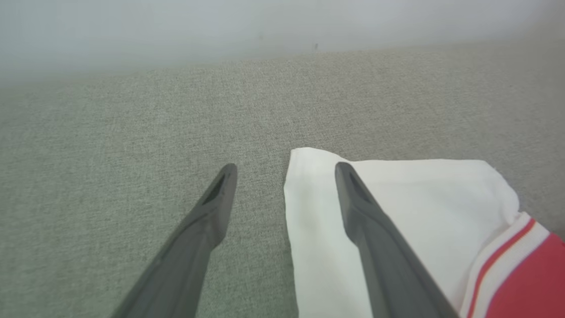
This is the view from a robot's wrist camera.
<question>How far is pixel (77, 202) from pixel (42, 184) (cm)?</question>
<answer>Around 3 cm</answer>
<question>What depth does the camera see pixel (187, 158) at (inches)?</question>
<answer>Around 6 in</answer>
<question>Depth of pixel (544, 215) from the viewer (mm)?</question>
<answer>Around 166 mm</answer>
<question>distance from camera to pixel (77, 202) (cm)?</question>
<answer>Around 14 cm</answer>
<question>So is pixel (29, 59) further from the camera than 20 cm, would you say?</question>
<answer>Yes</answer>
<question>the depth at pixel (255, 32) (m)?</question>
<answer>Around 0.35 m</answer>
